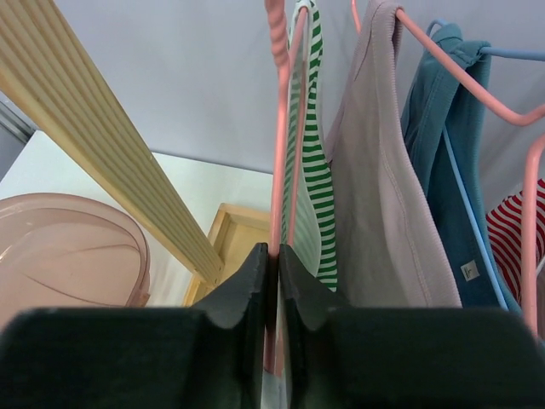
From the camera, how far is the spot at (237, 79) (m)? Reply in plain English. Measured from the camera, the spot at (237, 79) is 0.454 metres away.
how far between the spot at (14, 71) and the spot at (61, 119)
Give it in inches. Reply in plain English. The spot at (14, 71) and the spot at (61, 119) sit about 1.3 inches from each other.
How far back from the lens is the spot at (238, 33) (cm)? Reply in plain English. The spot at (238, 33) lies at roughly 38.6 centimetres from the camera.
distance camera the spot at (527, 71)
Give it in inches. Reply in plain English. The spot at (527, 71) lies at roughly 13.6 inches from the camera.
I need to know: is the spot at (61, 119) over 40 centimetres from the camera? no
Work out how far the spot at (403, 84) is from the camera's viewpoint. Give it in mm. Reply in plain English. From the viewpoint of this photo, the spot at (403, 84) is 395 millimetres away.
